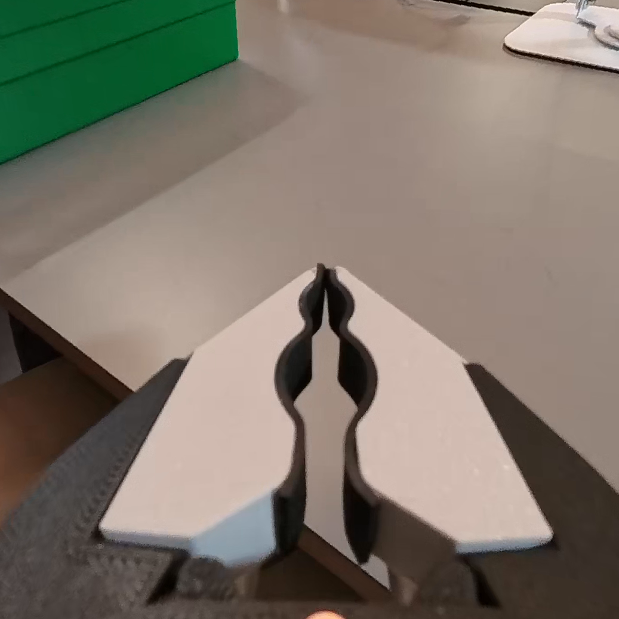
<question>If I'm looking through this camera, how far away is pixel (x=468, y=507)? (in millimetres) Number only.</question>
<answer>67</answer>
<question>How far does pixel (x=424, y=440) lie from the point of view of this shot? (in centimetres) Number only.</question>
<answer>7.7</answer>
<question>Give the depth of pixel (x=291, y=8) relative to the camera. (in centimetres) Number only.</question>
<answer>59.0</answer>
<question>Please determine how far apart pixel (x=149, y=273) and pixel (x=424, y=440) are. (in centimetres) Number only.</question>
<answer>22.7</answer>
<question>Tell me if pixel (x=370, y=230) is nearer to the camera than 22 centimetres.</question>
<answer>No</answer>
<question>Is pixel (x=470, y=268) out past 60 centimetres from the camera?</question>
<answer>No</answer>
